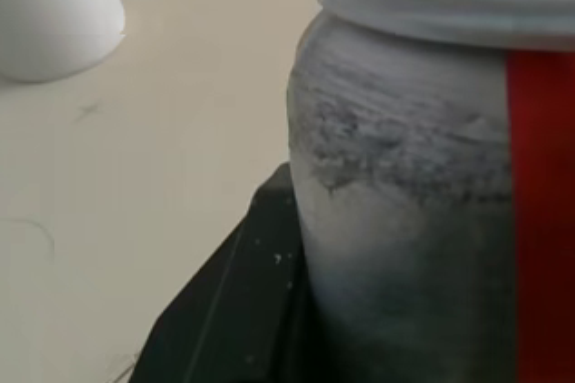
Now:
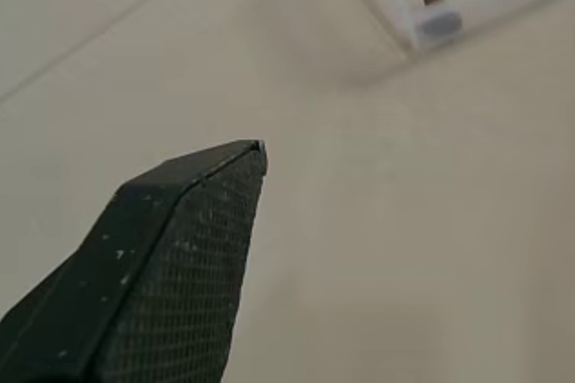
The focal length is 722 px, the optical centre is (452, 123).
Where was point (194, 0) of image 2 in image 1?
hidden
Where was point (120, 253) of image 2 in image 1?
on the gripper
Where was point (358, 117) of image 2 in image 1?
out of view
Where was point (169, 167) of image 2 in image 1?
on the gripper
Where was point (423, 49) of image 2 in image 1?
out of view
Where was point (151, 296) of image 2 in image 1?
on the gripper
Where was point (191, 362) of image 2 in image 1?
on the gripper
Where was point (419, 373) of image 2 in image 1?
out of view
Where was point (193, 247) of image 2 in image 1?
on the gripper
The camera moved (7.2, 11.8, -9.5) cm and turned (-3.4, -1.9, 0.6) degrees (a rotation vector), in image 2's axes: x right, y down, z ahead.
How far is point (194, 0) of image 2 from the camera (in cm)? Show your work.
Same point in image 1: hidden, so can't triangulate
Depth ≈ 36.8 cm
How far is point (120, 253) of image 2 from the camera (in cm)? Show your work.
Same point in image 1: it moves with the camera, so can't triangulate
Depth ≈ 6.6 cm
